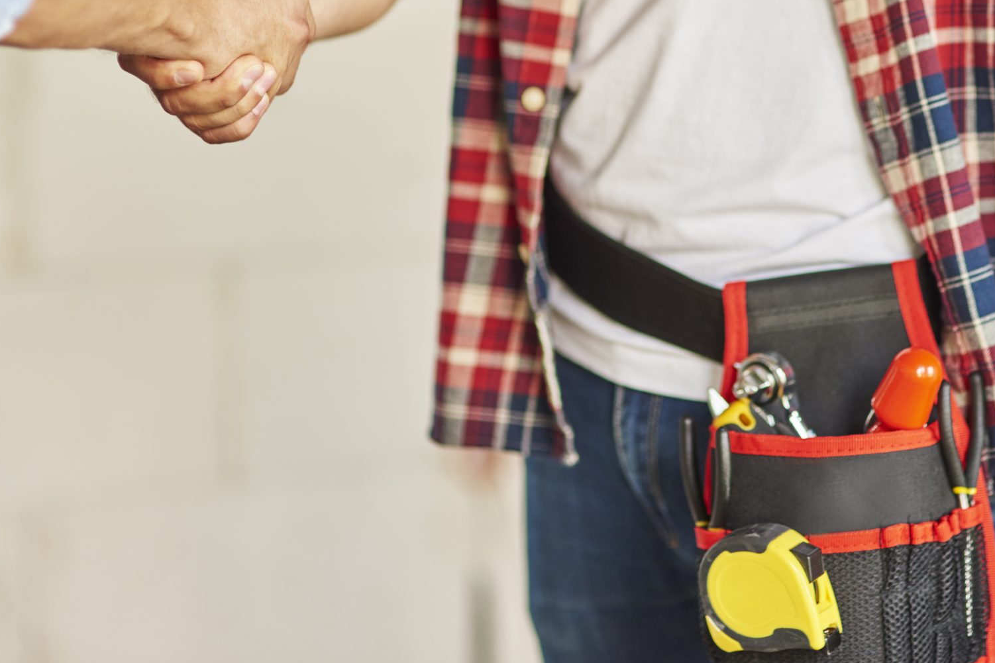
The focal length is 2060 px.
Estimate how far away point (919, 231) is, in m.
1.26
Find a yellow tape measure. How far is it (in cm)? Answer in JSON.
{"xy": [768, 591], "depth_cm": 118.1}
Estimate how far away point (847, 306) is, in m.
1.26
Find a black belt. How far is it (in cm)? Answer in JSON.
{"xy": [693, 298], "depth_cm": 129.2}
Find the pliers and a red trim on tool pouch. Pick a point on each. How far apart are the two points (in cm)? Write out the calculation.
Pliers: at (974, 435), depth ≈ 121.7 cm
Red trim on tool pouch: at (880, 535), depth ≈ 119.8 cm
Difference across the image ≈ 8.0 cm
Depth difference = 121.7 - 119.8 = 1.9 cm
Straight-line distance = sqrt(difference across the image^2 + depth difference^2) = sqrt(8.0^2 + 1.9^2) = 8.2 cm
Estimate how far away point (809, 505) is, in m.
1.21
